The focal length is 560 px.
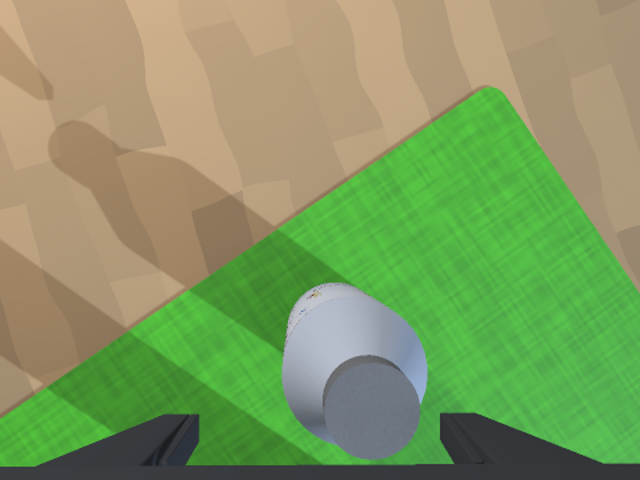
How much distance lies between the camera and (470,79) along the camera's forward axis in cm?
35.3

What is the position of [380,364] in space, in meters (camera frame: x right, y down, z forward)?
(0.019, 0.039, 0.173)

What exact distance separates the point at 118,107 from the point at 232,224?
101 millimetres

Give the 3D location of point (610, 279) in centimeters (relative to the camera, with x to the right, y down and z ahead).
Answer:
(18.4, 2.5, 35.2)

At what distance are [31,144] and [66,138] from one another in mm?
21

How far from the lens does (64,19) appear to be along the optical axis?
0.343 metres

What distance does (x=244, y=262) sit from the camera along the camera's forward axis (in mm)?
343

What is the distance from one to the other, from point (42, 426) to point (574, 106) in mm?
386

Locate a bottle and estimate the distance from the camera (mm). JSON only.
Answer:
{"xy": [359, 386], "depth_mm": 173}

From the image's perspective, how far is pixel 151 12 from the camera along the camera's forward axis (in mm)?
346

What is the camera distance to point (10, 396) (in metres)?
0.338

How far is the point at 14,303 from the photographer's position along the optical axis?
13.36 inches

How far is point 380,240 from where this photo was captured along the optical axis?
346 millimetres

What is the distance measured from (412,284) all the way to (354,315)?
0.139 meters

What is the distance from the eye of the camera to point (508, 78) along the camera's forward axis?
1.162ft
